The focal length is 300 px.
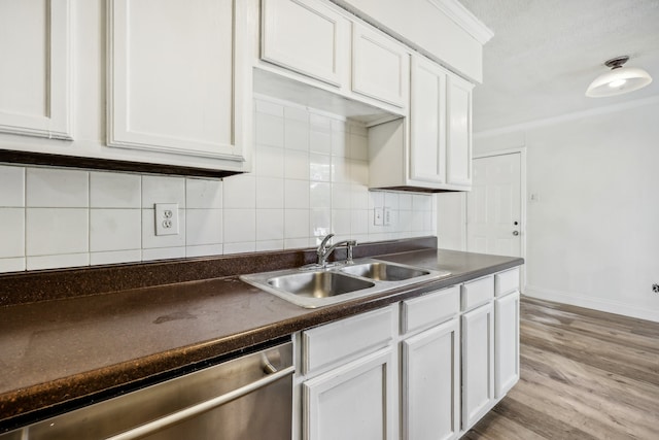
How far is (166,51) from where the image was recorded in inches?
35.0

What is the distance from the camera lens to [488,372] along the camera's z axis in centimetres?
162

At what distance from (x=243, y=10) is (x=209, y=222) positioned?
79 cm

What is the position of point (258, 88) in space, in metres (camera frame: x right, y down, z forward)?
(-0.31, -0.58, 1.33)

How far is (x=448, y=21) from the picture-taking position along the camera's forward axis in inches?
70.5

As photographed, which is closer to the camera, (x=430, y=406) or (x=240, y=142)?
(x=240, y=142)

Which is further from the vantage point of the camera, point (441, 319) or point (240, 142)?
point (441, 319)

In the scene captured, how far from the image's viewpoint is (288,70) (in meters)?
1.18

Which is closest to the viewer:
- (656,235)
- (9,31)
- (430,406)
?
(9,31)

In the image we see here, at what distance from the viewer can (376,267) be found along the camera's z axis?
1.68 meters

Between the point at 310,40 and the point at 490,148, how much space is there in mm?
3915

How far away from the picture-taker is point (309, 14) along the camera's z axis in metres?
1.21

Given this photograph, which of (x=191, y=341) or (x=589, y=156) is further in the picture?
(x=589, y=156)

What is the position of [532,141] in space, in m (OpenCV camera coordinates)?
(2.64, -1.02, 3.90)

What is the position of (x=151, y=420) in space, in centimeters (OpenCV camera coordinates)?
(-36, 41, 61)

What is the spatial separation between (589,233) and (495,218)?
39.9 inches

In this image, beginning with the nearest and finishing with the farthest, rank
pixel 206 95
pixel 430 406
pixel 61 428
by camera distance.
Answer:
pixel 61 428
pixel 206 95
pixel 430 406

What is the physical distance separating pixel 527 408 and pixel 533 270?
105 inches

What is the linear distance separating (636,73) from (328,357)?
2.74m

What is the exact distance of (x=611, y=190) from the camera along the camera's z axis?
3.33 m

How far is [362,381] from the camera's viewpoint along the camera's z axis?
3.34ft

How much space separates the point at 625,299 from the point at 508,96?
2534 millimetres

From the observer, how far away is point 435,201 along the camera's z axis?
91.9 inches
